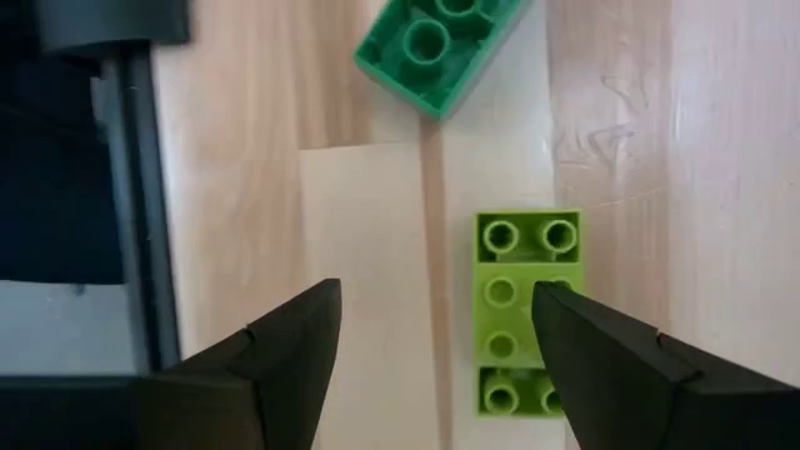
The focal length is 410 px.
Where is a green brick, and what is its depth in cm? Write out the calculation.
Location: (526, 241)
Edges: (528, 210), (528, 415)
Apparent size = 415 - 210 = 205 px
Actual size ≈ 6.1 cm
Distance from the camera = focal length · actual size / apparent size = 410 · 6.1 / 205 = 12.2 cm
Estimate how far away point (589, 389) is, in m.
0.080
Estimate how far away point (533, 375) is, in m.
0.123
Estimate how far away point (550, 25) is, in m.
0.132
